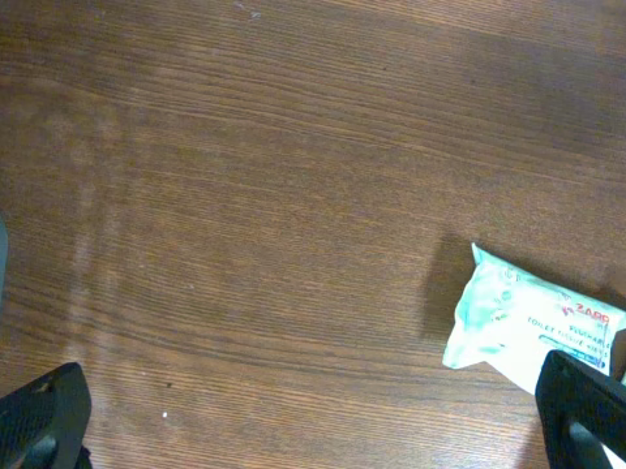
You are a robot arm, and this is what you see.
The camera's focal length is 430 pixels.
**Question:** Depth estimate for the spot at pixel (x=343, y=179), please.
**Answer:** 11.9 inches

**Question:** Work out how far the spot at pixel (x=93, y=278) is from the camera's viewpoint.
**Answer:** 11.0 inches

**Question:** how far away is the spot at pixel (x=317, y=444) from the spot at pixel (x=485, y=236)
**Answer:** 7.3 inches

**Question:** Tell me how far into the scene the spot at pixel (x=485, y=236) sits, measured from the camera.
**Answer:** 12.0 inches

